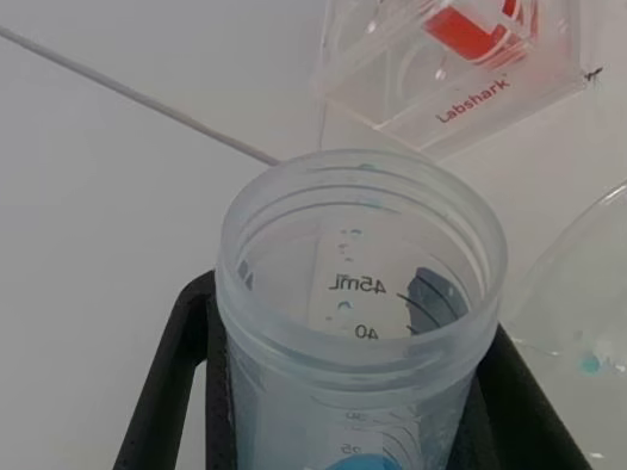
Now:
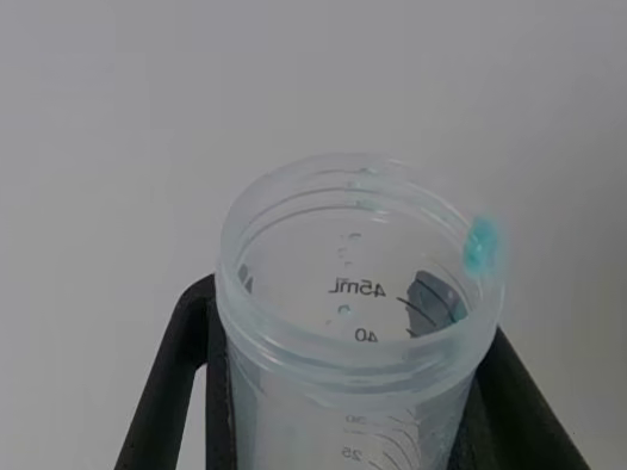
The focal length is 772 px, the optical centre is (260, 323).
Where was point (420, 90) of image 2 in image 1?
[75, 224]
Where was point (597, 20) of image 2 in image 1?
[238, 185]
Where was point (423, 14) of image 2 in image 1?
[84, 157]
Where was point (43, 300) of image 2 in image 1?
out of view
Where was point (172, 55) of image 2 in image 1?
out of view
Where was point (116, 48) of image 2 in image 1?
out of view
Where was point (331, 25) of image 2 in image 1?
out of view
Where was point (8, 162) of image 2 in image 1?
out of view
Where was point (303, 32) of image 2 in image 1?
out of view
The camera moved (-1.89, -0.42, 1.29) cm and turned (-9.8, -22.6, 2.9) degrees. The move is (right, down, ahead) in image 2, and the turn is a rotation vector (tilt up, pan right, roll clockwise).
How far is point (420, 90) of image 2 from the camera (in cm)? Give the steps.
Same point in image 1: (75, 224)
Lens distortion: small
With the camera's turn undone = (75, 224) rotated by (9.8, 22.6, -2.9) degrees = (375, 89)
Parallax in x = 375 - 420 = -45 px
Pixels from centre = 375 - 260 = 115 px
Depth = (focal length * move right - pixels from centre * move ahead) / parallax = (772 * (-1.89) - 115 * 1.29) / (-45) = (-1459.08 - 148.35) / (-45) = -1607.43 / (-45) = 35.7 cm
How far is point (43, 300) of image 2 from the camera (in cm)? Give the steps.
Same point in image 1: out of view, so can't triangulate
Depth by eye: about 31.7 cm
